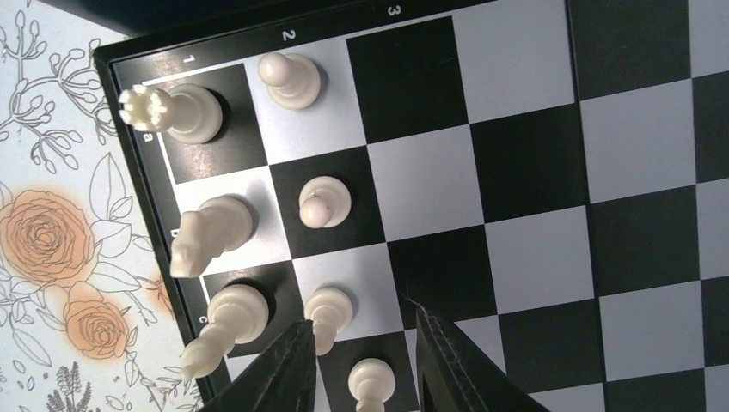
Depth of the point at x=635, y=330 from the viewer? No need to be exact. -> roughly 12 centimeters
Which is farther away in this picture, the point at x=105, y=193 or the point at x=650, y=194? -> the point at x=105, y=193
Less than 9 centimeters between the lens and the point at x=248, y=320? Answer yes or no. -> no
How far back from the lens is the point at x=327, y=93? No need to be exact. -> roughly 11 centimeters
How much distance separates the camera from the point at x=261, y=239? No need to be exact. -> roughly 12 centimeters
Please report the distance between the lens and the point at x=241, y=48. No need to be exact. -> roughly 11 centimeters
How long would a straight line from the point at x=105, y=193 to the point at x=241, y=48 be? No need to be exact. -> roughly 8 centimeters
